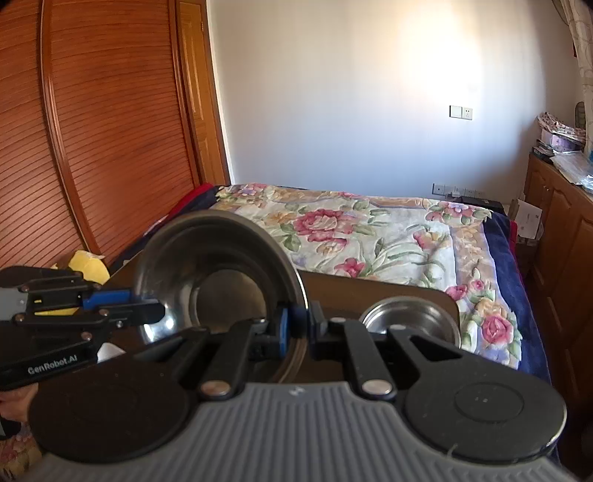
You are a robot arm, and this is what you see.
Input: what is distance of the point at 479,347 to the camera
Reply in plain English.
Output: The point at 479,347 lies at roughly 57 cm from the camera.
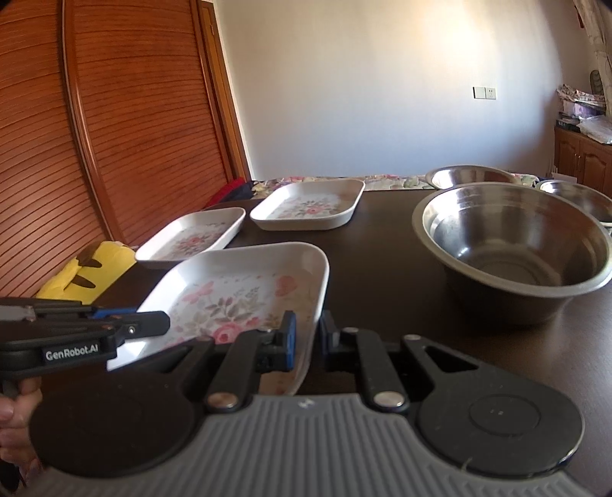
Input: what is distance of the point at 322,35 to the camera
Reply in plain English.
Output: The point at 322,35 lies at roughly 167 cm from the camera.
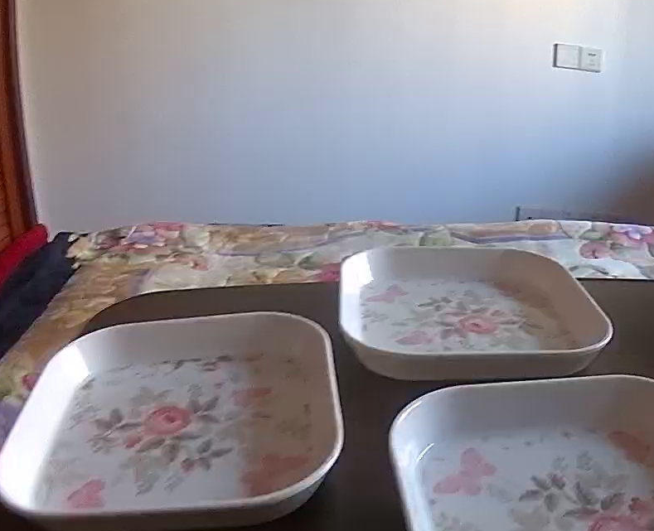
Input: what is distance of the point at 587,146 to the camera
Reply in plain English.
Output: The point at 587,146 lies at roughly 209 cm from the camera.
